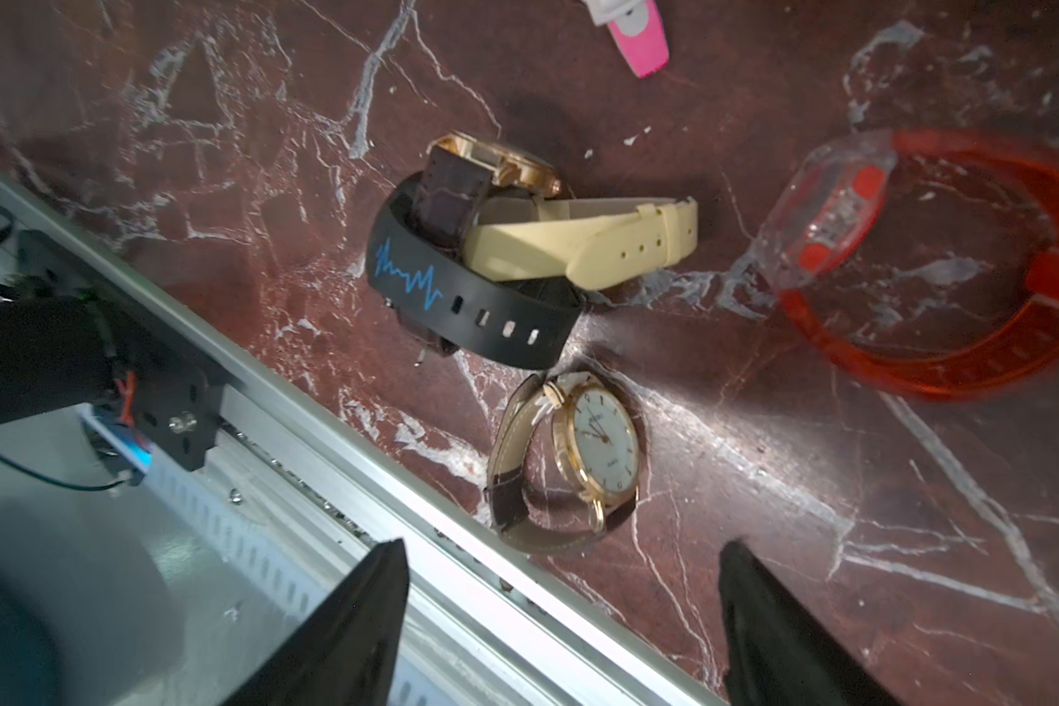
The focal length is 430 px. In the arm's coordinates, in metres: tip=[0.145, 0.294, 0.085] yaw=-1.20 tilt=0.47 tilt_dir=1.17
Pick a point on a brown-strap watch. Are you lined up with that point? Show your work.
Brown-strap watch: pixel (597, 454)
Going straight down, the gripper lands at: (608, 464)
Gap right in the image: about -0.004 m
Gap up in the image: about 0.003 m
Image right, in the arm's axes = (cos(yaw), sin(yaw)) = (cos(-1.20), sin(-1.20)) = (0.362, -0.932)
Image up, in the arm's axes = (-sin(yaw), cos(yaw)) = (0.932, 0.362)
Move = gap right * image right + gap up * image up = -0.004 * (0.362, -0.932) + 0.003 * (0.932, 0.362) = (0.001, 0.005) m
Goal = tip + move = (0.145, 0.294) + (0.001, 0.005) = (0.146, 0.299) m
Distance to move = sqrt(0.001^2 + 0.005^2) = 0.005 m
Lined up (within 0.02 m)? 0.005 < 0.02, so yes
